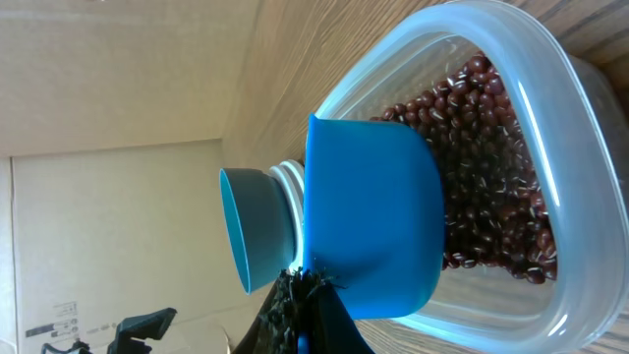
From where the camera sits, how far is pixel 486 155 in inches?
5.15

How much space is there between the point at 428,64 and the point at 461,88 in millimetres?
19

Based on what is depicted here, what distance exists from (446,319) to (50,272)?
3.875 ft

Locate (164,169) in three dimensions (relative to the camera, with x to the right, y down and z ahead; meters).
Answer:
(-0.502, -0.020, 1.084)

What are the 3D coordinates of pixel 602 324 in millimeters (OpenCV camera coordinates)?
(69, 35, 75)

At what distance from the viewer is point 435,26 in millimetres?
100

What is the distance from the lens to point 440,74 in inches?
5.21

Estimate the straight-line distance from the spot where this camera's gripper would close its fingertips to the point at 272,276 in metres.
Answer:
0.302

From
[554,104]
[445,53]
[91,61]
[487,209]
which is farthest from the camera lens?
[91,61]

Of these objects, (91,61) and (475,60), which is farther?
(91,61)

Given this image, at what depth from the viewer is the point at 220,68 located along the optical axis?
0.666 metres

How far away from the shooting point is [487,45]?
84 millimetres

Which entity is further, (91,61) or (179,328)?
(179,328)

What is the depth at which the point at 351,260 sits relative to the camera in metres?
0.103

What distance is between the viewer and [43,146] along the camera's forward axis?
2.864ft

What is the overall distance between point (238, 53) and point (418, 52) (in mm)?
576

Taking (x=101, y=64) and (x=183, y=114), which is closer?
(x=101, y=64)

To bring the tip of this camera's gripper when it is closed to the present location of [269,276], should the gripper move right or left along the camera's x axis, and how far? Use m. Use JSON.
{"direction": "left", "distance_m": 0.049}

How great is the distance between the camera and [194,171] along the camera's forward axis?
112.9cm

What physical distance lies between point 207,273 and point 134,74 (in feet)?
2.454

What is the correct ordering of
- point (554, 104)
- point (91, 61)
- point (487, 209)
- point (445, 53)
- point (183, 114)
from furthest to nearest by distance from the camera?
1. point (183, 114)
2. point (91, 61)
3. point (487, 209)
4. point (445, 53)
5. point (554, 104)

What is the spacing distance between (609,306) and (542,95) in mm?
51

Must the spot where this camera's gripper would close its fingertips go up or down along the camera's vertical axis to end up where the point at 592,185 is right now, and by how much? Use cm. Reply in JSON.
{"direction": "up", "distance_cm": 3.3}

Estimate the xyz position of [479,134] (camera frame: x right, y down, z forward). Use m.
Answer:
(0.069, -0.017, 0.131)

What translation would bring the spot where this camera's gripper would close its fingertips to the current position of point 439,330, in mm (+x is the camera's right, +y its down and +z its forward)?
(51, 27, 30)

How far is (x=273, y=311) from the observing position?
69 millimetres

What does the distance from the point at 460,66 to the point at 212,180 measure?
111.6cm
